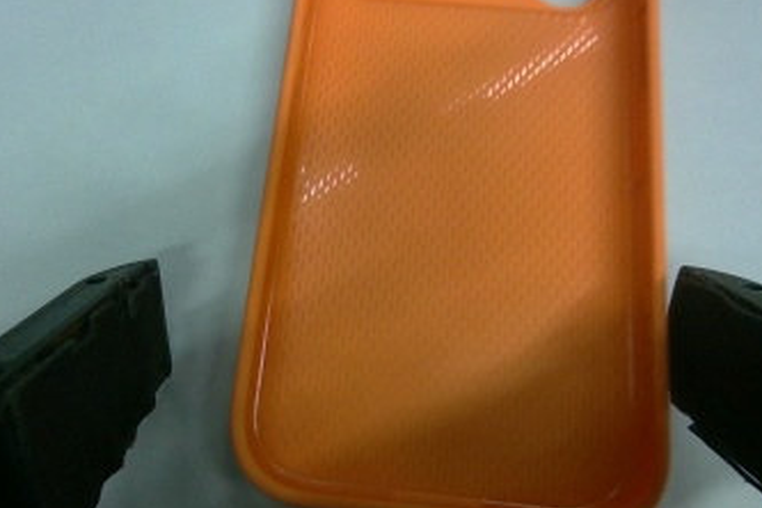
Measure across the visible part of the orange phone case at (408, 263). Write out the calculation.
Actual size ≈ 7.9 cm
Edges: (252, 263), (664, 263)
Size in the image = 664 - 252 = 412 px
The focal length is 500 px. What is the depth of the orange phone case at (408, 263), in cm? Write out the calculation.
Depth = focal length × actual size / size in the image = 500 × 7.9 / 412 = 9.6 cm
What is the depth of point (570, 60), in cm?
10.9
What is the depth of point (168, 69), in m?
0.11
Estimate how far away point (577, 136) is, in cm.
10.5
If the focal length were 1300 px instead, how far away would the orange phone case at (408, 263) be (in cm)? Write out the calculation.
Depth = focal length × actual size / size in the image = 1300 × 7.9 / 412 = 24.9 cm
